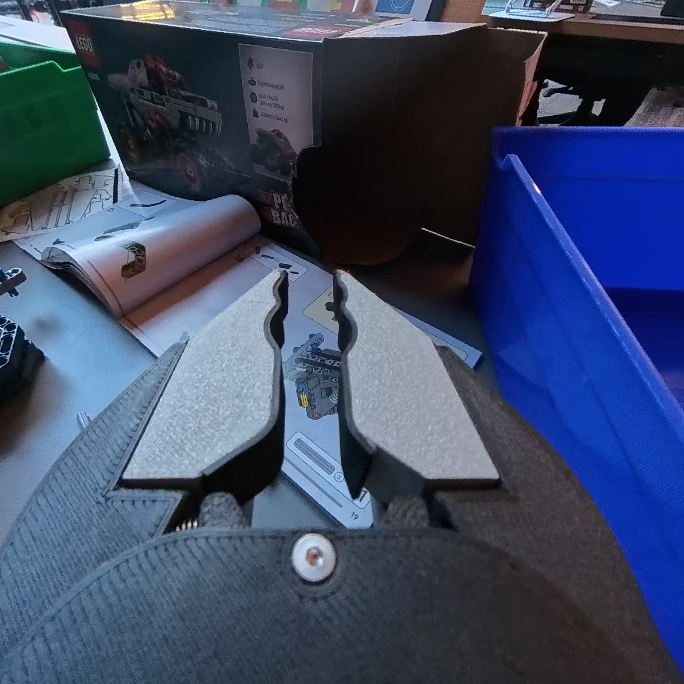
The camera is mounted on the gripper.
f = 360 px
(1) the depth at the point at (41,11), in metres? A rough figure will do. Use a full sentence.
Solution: The point at (41,11) has a depth from the camera of 3.37m.
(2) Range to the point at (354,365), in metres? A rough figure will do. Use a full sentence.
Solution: The range from the camera to the point at (354,365) is 0.09m.
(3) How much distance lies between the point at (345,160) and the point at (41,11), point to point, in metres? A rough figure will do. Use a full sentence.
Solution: Measured in 3D, the distance from the point at (345,160) to the point at (41,11) is 5.72m.
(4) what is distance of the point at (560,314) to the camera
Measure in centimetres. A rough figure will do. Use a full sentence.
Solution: The point at (560,314) has a depth from the camera of 14cm.
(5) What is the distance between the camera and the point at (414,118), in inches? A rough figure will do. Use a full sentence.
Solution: The point at (414,118) is at a depth of 8in.
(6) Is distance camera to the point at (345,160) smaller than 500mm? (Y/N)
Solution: Y
